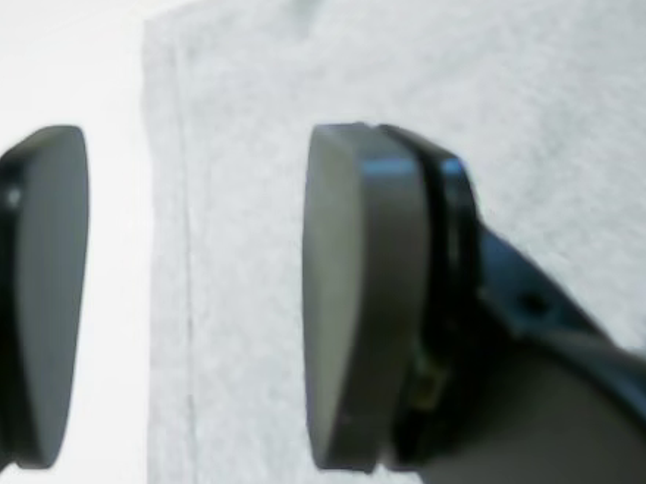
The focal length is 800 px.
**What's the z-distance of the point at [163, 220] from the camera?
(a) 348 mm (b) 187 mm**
a

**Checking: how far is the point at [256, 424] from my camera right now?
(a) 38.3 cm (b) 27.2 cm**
b

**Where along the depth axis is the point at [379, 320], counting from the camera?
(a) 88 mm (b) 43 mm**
a

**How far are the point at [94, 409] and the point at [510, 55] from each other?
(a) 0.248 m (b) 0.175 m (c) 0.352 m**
a

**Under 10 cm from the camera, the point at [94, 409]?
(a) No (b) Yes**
a

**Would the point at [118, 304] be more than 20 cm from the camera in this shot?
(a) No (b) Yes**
b

